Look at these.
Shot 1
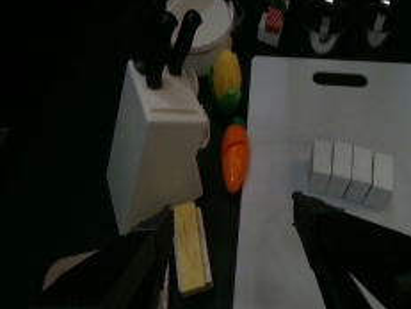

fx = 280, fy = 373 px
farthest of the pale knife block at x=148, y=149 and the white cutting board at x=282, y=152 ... white cutting board
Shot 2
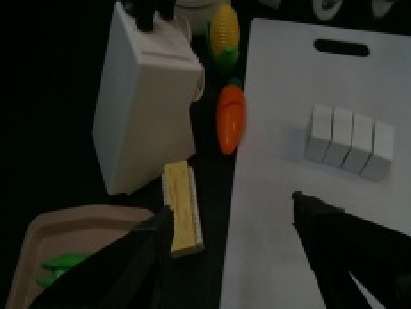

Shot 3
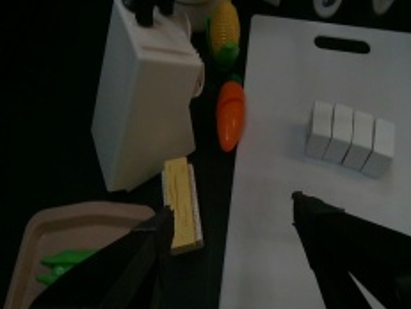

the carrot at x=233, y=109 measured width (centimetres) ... 3
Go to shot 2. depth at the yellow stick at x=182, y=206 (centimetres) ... 28
